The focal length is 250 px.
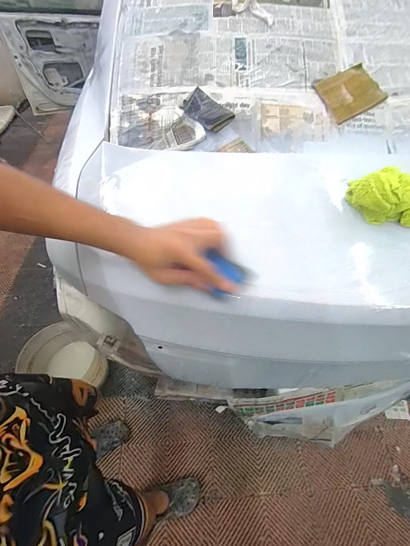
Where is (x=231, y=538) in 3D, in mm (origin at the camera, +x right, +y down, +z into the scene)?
(101, 1018, 943)

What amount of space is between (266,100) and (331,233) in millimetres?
356

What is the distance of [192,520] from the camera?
942 millimetres

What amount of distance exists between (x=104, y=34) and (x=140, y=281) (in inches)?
28.81

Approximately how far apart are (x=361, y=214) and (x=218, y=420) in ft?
3.594

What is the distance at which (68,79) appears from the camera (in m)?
2.052

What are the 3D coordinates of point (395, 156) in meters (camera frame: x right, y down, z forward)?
(0.408, -0.250, 0.526)

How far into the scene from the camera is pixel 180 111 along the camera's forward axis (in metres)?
0.540

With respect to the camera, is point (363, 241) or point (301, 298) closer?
point (301, 298)

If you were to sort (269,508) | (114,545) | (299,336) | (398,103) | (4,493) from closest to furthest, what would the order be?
(4,493) < (299,336) < (114,545) < (398,103) < (269,508)

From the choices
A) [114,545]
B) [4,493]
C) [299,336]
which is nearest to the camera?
[4,493]

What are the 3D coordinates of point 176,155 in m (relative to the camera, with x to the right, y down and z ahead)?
(-0.061, -0.249, 0.523)

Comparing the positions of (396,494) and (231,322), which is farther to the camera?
(396,494)

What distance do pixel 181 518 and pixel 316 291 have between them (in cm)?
110.5

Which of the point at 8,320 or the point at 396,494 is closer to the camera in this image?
the point at 396,494

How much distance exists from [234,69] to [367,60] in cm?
31.3

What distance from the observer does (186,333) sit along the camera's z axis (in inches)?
15.97

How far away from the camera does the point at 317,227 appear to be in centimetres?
43.1

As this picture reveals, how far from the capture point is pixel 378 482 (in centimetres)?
103.2

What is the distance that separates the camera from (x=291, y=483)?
3.399ft

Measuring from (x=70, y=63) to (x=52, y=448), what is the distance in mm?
2685

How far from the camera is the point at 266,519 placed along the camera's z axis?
38.22 inches

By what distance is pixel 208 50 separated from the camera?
577 millimetres
